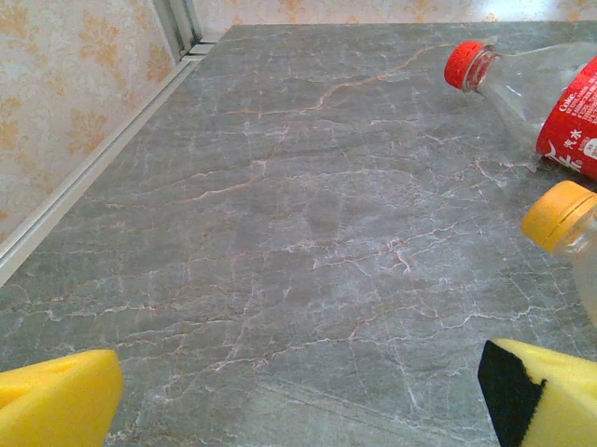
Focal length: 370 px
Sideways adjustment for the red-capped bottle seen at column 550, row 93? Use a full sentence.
In the left-right direction, the red-capped bottle seen at column 550, row 93 is displaced from the claw by 14.0 centimetres to the right.

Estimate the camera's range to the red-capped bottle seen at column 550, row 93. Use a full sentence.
Along the camera's viewing axis, the red-capped bottle seen at column 550, row 93 is 20.3 centimetres out.

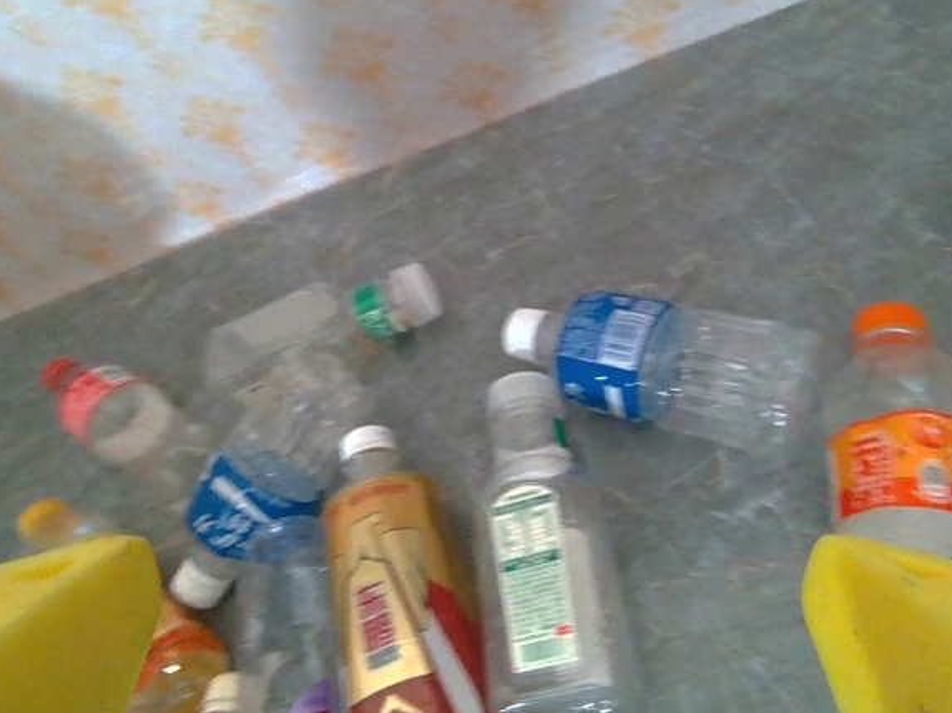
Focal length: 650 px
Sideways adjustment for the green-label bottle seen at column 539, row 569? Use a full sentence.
In the left-right direction, the green-label bottle seen at column 539, row 569 is displaced from the claw by 2.5 centimetres to the right.

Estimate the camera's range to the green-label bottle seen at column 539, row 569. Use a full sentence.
Along the camera's viewing axis, the green-label bottle seen at column 539, row 569 is 27.6 centimetres out.

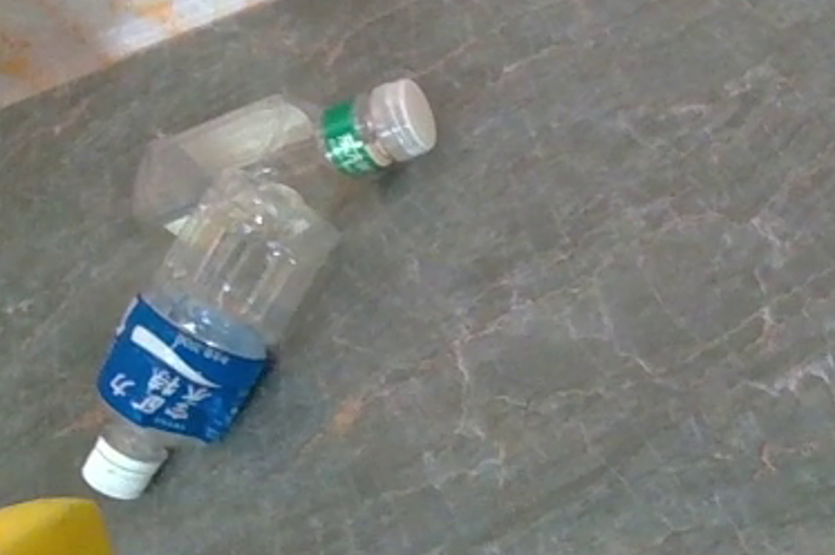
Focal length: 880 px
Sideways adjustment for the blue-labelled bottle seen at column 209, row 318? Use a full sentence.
In the left-right direction, the blue-labelled bottle seen at column 209, row 318 is displaced from the claw by 15.2 centimetres to the left.

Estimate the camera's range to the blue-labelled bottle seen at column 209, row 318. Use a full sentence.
Along the camera's viewing axis, the blue-labelled bottle seen at column 209, row 318 is 39.8 centimetres out.

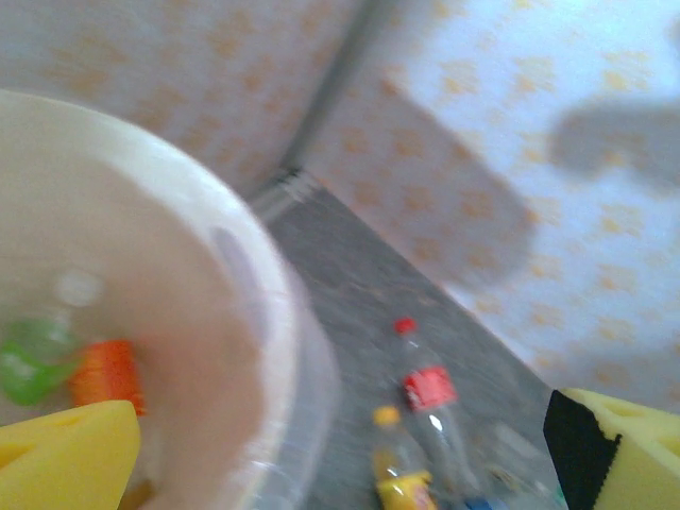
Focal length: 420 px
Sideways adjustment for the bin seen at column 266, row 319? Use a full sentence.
In the left-right direction, the bin seen at column 266, row 319 is displaced from the claw by 4.2 centimetres to the left.

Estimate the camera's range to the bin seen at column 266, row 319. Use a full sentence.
Along the camera's viewing axis, the bin seen at column 266, row 319 is 23.6 centimetres out.

